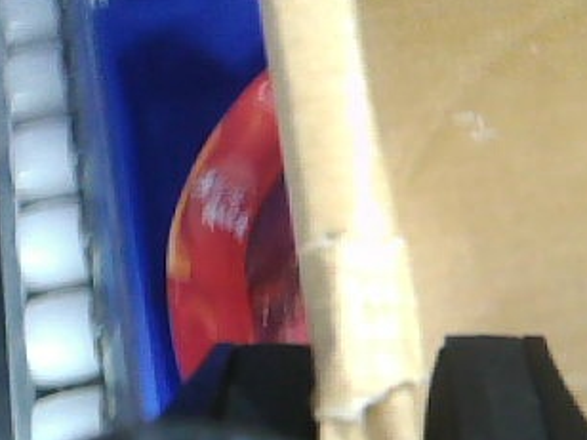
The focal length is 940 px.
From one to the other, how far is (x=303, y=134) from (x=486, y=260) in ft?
0.67

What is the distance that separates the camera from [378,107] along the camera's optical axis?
12.21 inches

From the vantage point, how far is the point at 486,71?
1.033 ft

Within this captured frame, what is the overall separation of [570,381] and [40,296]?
21.9 centimetres

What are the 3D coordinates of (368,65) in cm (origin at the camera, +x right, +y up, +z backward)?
(2.5, 5.2, -31.4)

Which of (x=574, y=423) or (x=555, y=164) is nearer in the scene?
(x=574, y=423)

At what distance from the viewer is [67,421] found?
389 mm

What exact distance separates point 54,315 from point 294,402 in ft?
1.01

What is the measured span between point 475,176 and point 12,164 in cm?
21.4

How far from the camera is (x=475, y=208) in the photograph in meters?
0.30

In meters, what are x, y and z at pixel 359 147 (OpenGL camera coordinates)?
(0.007, 0.008, -0.101)

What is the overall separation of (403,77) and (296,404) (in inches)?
8.86

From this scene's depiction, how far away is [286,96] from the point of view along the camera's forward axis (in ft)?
0.34

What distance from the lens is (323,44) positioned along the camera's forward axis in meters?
0.10

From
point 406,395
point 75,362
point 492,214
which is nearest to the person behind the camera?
point 406,395

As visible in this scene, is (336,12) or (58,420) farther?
(58,420)

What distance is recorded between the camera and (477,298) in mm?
292

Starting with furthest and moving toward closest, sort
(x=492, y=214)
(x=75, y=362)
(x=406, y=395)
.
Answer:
(x=75, y=362) → (x=492, y=214) → (x=406, y=395)

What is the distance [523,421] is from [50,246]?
326mm

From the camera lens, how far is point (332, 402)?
0.09 m

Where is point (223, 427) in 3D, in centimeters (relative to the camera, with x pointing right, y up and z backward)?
(-0.7, -2.1, -9.7)

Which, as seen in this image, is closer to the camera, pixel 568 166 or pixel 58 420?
pixel 568 166

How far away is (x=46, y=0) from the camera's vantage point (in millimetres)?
430
